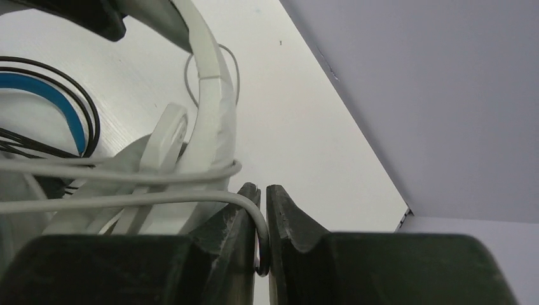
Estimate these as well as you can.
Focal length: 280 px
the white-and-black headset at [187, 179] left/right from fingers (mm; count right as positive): -29
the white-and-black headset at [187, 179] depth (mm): 109
